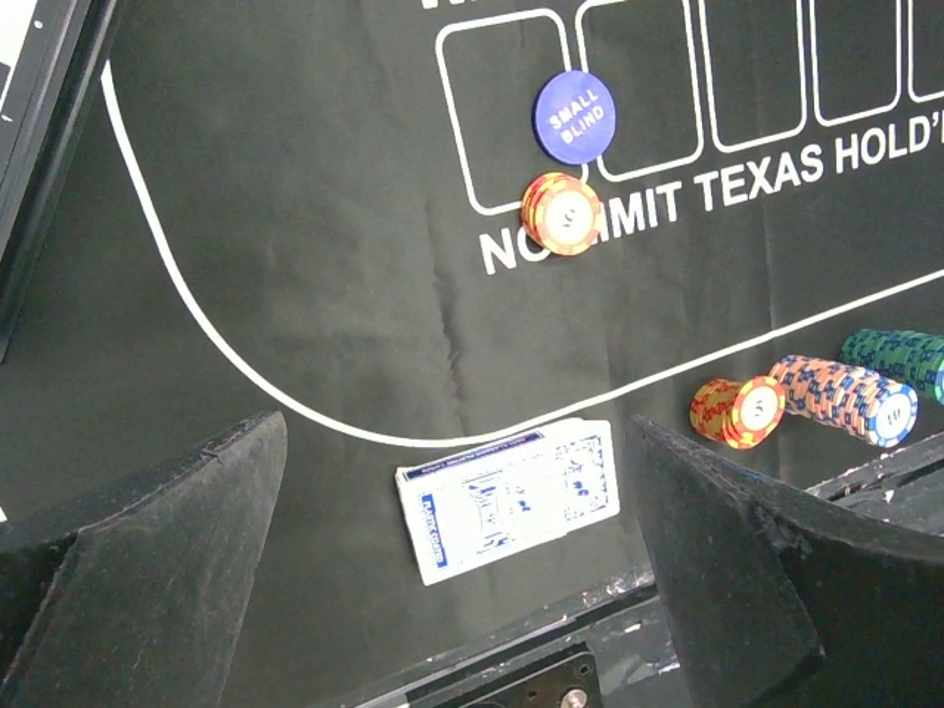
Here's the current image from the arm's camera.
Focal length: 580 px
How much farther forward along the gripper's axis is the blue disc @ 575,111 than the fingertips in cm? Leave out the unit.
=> 21.9
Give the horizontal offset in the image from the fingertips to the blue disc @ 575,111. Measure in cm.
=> right by 6.3
